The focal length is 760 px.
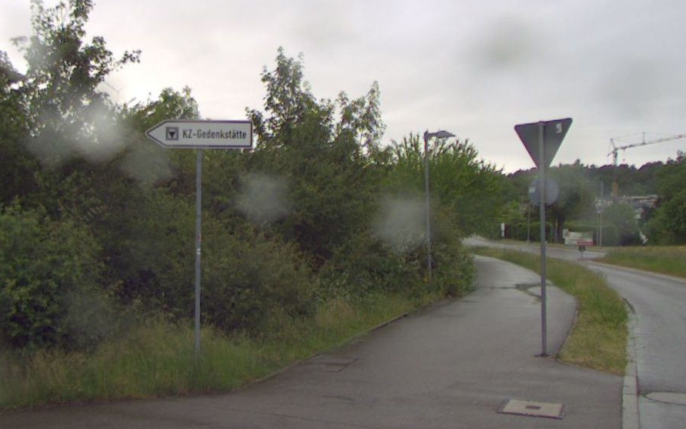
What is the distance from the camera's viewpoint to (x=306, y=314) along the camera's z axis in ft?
44.7

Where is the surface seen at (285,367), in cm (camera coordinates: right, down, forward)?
(-83, 211, 1091)

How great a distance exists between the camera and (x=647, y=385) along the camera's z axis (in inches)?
372

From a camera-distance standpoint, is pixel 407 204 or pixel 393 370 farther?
pixel 407 204

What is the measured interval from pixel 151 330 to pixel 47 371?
1609 millimetres

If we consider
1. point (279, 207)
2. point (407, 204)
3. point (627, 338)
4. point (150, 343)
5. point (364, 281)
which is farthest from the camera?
point (407, 204)

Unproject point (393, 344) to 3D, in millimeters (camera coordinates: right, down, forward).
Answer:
(775, 2060, 12916)

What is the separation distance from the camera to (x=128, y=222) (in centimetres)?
1235

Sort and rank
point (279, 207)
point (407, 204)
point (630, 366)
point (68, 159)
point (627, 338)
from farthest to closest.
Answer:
1. point (407, 204)
2. point (279, 207)
3. point (627, 338)
4. point (68, 159)
5. point (630, 366)

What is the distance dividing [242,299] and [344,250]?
807cm

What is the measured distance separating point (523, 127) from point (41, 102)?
7519 millimetres

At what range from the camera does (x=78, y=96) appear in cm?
1346

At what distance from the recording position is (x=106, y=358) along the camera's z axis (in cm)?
894

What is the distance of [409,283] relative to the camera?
2139 cm

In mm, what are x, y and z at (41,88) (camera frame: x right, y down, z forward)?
(-5429, -2218, 13186)

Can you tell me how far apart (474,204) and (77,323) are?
35316 millimetres

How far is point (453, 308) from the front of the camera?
62.1 ft

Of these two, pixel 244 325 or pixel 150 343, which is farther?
pixel 244 325

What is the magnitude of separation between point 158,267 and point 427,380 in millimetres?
5403

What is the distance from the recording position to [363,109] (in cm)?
2518

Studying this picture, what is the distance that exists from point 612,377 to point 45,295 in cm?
703

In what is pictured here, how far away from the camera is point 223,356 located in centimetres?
989

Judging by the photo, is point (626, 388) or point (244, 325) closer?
point (626, 388)
